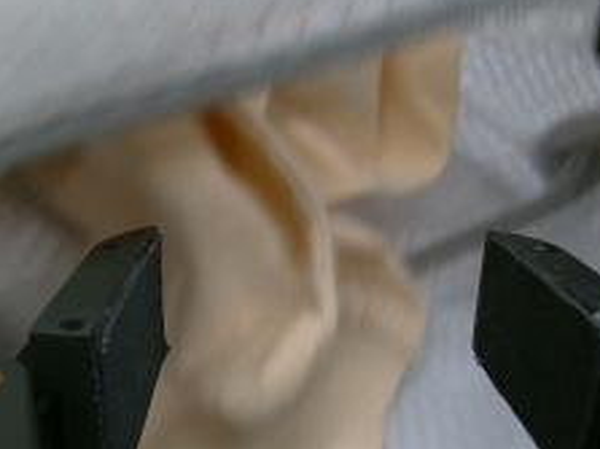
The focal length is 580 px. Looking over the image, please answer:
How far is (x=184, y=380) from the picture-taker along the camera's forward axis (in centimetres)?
14.1

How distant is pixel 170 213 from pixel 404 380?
81 millimetres

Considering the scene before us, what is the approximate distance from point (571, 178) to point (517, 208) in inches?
1.39

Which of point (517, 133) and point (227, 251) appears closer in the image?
point (227, 251)

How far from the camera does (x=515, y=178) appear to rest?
0.751 feet

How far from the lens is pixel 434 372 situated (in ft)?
0.552

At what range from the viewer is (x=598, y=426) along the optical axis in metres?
0.071

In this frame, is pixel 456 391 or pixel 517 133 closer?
pixel 456 391

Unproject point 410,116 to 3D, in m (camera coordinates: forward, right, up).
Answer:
(0.190, 0.035, 0.034)

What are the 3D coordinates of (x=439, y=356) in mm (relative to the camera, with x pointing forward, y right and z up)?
(172, 41, -39)

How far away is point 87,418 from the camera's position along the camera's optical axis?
69mm

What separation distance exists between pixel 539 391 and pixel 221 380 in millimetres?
78

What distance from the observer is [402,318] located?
0.173 meters

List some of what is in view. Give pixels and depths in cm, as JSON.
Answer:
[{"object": "cream cloth", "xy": [286, 332], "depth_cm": 14.7}]

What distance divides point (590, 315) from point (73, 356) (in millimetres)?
65

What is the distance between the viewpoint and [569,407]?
76 millimetres

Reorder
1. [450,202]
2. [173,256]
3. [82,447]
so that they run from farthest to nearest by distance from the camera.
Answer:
[450,202] > [173,256] > [82,447]

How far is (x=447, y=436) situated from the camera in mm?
157
